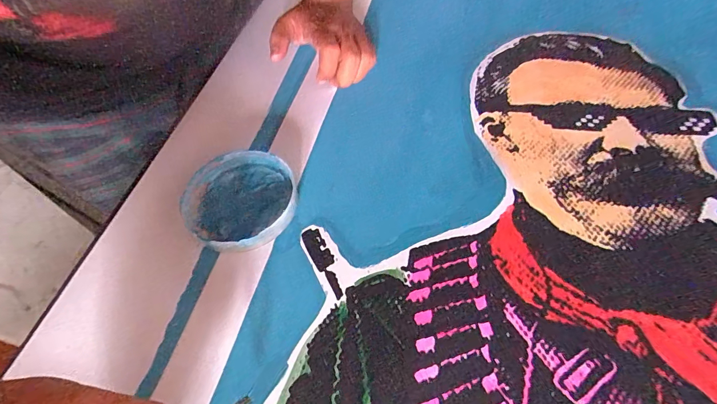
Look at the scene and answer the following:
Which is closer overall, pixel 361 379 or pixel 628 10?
pixel 361 379

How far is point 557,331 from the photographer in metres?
0.230

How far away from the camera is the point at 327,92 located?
382 millimetres

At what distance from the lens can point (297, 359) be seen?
0.771ft

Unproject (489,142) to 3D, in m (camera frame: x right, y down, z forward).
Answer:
(0.116, -0.053, 0.328)

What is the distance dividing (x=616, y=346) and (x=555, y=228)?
83mm

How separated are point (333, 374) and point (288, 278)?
7.4 cm

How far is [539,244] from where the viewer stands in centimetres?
26.4

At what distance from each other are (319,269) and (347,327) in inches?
1.83

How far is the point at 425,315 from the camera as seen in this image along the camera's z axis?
0.244m

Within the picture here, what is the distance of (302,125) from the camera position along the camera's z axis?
1.166 ft

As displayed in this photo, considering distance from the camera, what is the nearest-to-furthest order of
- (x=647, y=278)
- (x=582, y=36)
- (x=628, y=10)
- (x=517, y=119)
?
(x=647, y=278)
(x=517, y=119)
(x=582, y=36)
(x=628, y=10)

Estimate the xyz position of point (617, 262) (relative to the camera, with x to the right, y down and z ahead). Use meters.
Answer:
(0.176, 0.041, 0.252)

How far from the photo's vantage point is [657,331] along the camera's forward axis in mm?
226

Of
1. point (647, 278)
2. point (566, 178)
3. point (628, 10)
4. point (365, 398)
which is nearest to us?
point (365, 398)

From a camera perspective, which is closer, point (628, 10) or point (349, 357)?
point (349, 357)

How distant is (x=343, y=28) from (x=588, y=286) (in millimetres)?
308

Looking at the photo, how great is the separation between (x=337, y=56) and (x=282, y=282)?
21.6 centimetres

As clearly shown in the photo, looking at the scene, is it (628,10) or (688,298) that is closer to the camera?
(688,298)

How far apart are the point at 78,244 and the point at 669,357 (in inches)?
32.23

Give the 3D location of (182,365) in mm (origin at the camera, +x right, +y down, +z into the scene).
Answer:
(-112, 104, 236)

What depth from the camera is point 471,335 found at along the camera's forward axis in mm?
234

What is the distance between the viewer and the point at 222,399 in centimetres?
22.3
